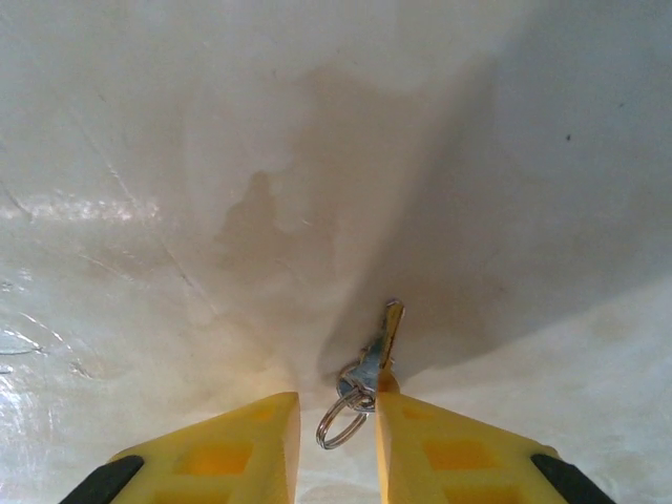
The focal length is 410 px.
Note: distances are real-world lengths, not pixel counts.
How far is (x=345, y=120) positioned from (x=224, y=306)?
4.1cm

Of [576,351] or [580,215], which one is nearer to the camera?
[580,215]

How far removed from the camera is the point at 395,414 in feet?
0.257

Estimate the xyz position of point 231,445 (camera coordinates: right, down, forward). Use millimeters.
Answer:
(-18, 33, 71)

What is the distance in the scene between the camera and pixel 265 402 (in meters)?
0.084

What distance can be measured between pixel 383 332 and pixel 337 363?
0.013 metres

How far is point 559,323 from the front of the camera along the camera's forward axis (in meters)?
0.090

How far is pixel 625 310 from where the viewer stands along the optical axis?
0.293 ft

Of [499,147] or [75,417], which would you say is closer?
[499,147]

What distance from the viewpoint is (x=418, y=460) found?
63mm

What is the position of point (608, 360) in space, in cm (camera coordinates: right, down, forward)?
(6.5, 2.5, 9.8)

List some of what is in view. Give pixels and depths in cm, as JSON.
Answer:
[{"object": "pale table", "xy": [158, 158], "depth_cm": 6.2}]

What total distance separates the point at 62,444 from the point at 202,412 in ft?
0.114

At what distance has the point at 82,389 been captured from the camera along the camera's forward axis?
0.087 metres

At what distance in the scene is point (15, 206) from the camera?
0.064 metres

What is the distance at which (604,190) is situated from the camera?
2.85 inches
